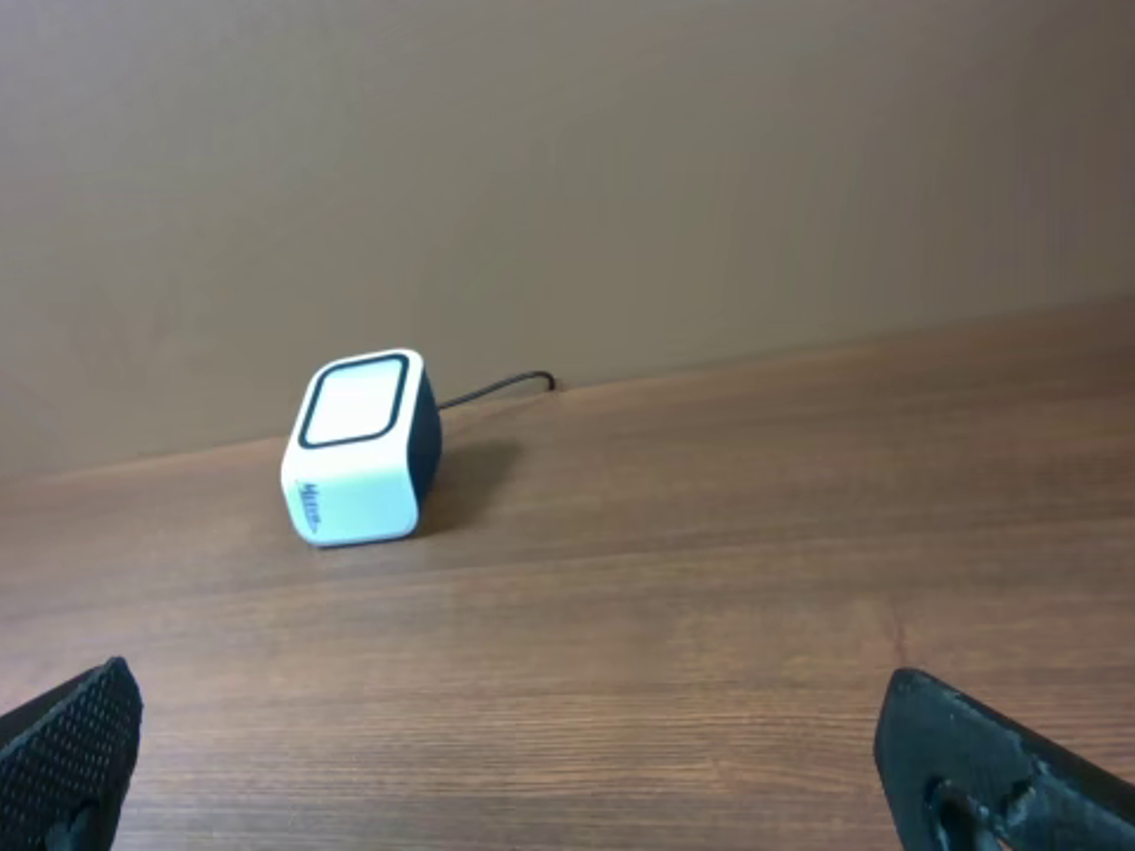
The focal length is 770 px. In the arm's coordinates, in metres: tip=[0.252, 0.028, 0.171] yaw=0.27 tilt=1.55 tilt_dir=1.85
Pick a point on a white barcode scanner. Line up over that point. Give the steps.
White barcode scanner: at (365, 438)
Where the gripper would land: below the picture
Gap right in the picture ≈ -0.128 m
Gap up in the picture ≈ 0.369 m
Picture right, in the arm's axes = (cos(yaw), sin(yaw)) = (cos(0.27), sin(0.27)) = (0.964, 0.267)
Picture up, in the arm's axes = (-sin(yaw), cos(yaw)) = (-0.267, 0.964)
Move = gap right × picture right + gap up × picture up = -0.128 × (0.964, 0.267) + 0.369 × (-0.267, 0.964) = (-0.222, 0.322) m
New position = tip + move = (0.252, 0.028) + (-0.222, 0.322) = (0.030, 0.350) m
Length of the move = √((-0.222)² + 0.322²) = 0.391 m
Lined up before the move (within 0.02 m)? 0.391 ≥ 0.02, so no
